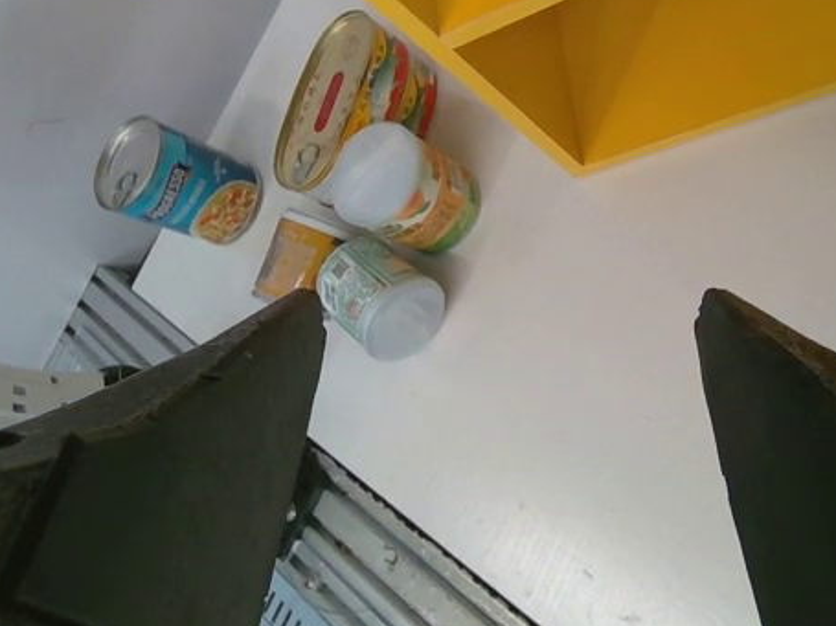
At what distance from the camera does the small can at (157, 175) appear? ~23.3in.
Let me know whether the small can at (157, 175) exceeds 1in in width. Yes.
From where this photo was taken, how far away is the metal can at (361, 79)? ~20.9in.
